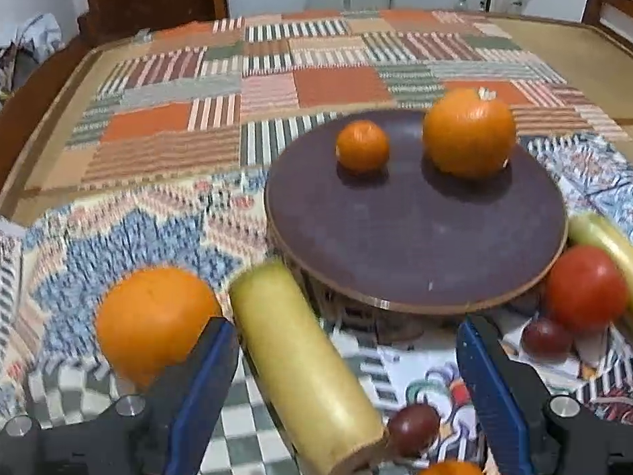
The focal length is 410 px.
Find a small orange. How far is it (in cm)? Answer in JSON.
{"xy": [363, 147], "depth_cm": 27.2}
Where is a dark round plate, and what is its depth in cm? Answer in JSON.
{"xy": [415, 223], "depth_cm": 25.8}
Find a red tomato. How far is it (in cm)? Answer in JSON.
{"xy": [586, 288], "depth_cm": 17.8}
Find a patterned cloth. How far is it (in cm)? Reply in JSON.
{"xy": [13, 323], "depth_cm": 19.8}
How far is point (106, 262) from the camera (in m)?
0.24
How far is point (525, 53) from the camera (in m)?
1.02
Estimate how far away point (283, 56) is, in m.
0.91
